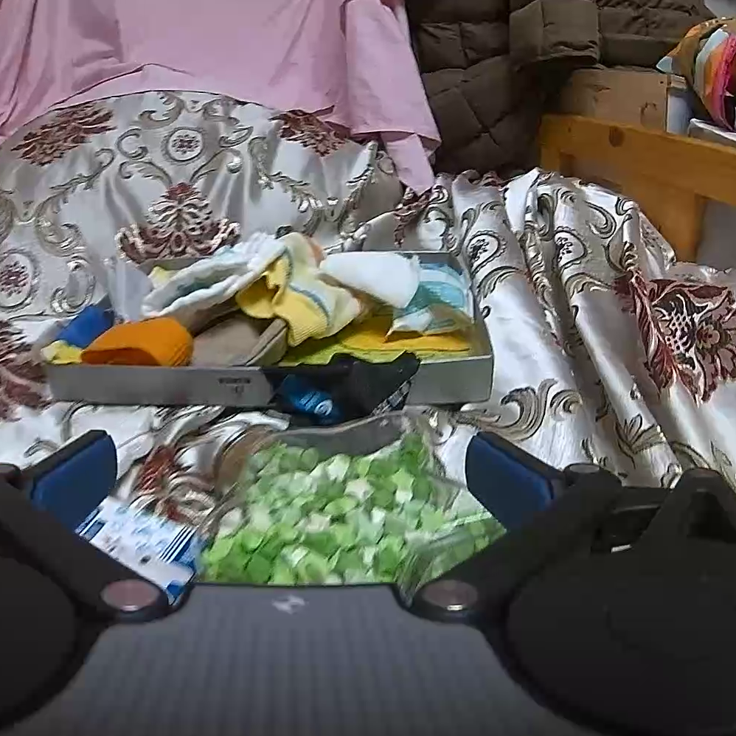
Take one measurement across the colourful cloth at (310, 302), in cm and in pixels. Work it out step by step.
Actual span: about 7.9 cm
Opposite edges: (268, 269), (342, 328)
Span in pixels = sqrt((342 - 268)^2 + (328 - 269)^2) = 95 px
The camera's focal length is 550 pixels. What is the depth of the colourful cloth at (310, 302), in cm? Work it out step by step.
Distance from the camera = focal length * actual span / span in pixels = 550 * 7.9 / 95 = 45.7 cm
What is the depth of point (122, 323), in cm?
45.6
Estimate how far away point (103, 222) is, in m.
0.636
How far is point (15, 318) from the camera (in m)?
0.523
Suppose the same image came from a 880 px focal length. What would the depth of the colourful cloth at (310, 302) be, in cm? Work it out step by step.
Distance from the camera = focal length * actual span / span in pixels = 880 * 7.9 / 95 = 73.2 cm
